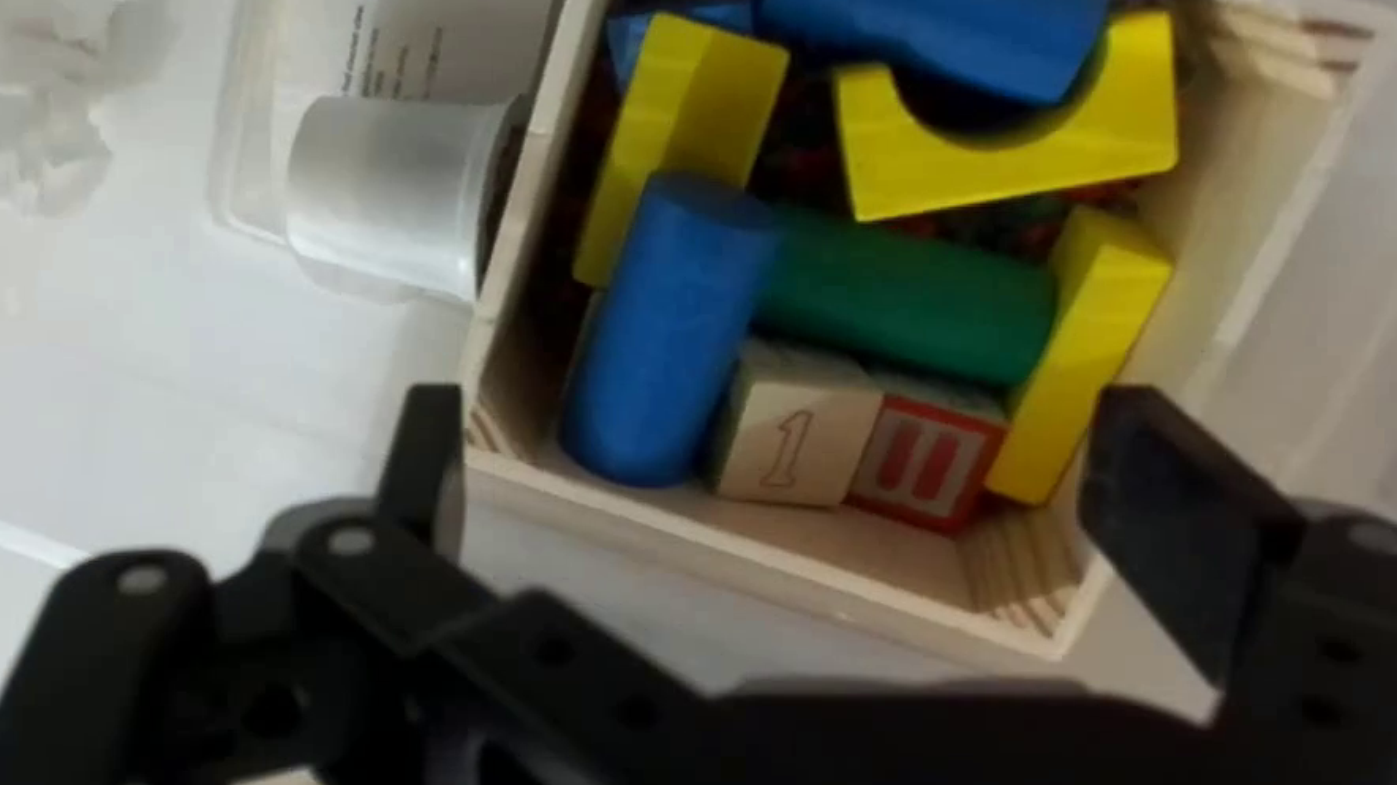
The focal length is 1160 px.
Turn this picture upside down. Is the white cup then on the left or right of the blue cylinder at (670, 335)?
right
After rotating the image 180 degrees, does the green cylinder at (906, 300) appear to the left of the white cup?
yes
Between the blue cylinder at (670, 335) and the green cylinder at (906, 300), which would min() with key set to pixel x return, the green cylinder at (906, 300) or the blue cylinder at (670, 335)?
the blue cylinder
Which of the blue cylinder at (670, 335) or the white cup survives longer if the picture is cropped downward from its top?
the blue cylinder
